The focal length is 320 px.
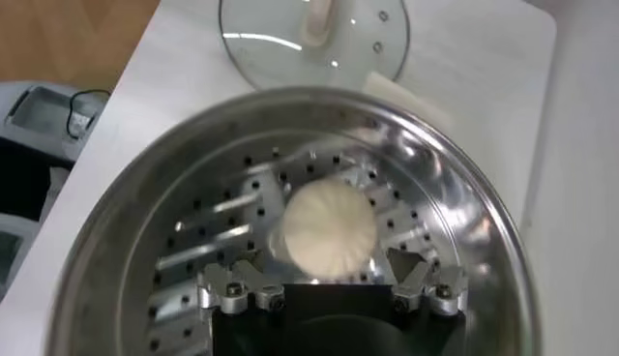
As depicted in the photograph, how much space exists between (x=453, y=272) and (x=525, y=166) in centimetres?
41.4

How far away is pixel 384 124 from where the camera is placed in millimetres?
236

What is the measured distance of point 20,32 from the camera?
1.10m

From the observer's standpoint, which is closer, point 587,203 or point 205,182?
point 205,182

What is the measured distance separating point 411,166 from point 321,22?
24.2 centimetres

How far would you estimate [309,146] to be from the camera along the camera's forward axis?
0.907 feet

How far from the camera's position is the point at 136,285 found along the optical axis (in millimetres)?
238

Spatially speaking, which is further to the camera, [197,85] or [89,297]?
[197,85]

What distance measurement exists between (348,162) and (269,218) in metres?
0.08

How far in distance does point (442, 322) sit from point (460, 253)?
139mm

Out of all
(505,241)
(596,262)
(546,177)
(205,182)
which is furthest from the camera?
(546,177)

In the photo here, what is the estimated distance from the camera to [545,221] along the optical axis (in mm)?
438

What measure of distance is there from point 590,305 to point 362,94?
13.72 inches

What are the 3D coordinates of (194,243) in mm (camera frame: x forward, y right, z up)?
(252, -95, -51)

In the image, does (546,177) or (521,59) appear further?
(521,59)

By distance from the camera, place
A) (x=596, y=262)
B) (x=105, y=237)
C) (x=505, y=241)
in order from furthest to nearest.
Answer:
(x=596, y=262) → (x=505, y=241) → (x=105, y=237)

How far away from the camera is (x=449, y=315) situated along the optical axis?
0.14 meters

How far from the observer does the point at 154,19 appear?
436mm

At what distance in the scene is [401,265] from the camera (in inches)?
7.98

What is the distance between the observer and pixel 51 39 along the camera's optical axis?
1.11 metres

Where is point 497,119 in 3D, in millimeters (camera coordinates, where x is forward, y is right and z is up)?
(493, 289, 94)

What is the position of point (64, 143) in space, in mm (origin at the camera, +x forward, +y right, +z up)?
(878, -697, 100)

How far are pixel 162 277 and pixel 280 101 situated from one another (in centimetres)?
16.3
